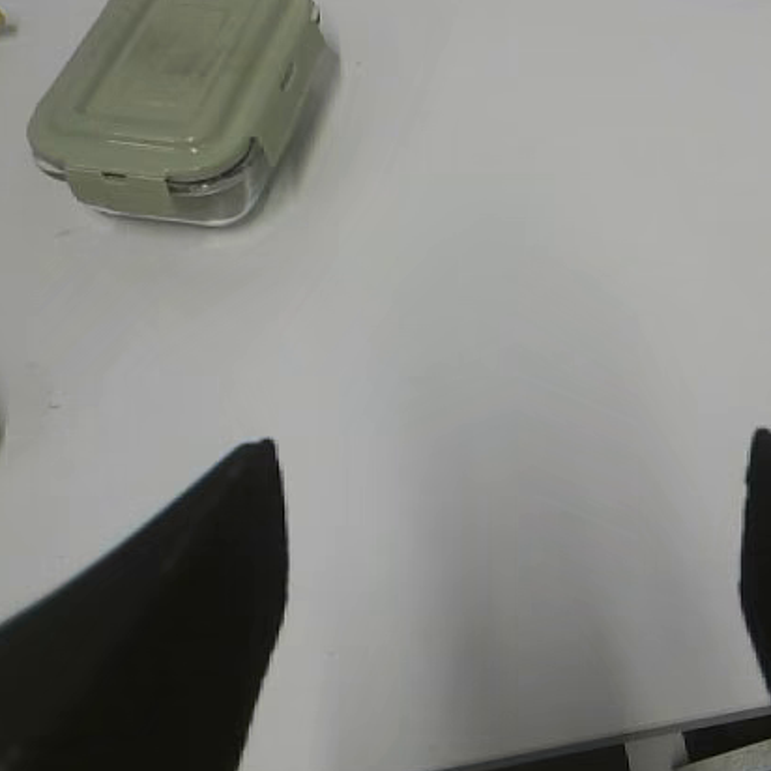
Suppose the lid gets flicked horizontally so it crosses the whole picture before leaving. Does it go right or left?
Right
Suppose two copies of the lid slid sideways at the same speed in opposite directions. Which way, right or left, is the one that exits the photo first going?
Left
